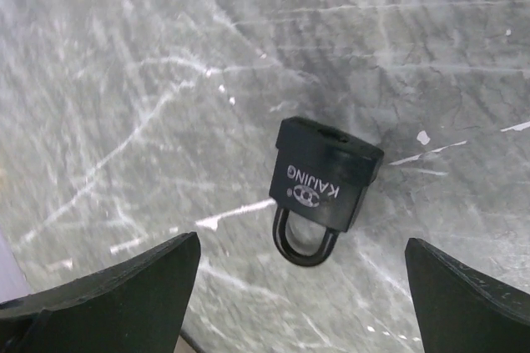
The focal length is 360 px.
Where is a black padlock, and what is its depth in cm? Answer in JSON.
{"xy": [329, 163], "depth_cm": 18.6}
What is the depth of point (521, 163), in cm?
17.7
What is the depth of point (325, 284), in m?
0.242
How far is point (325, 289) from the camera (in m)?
0.243
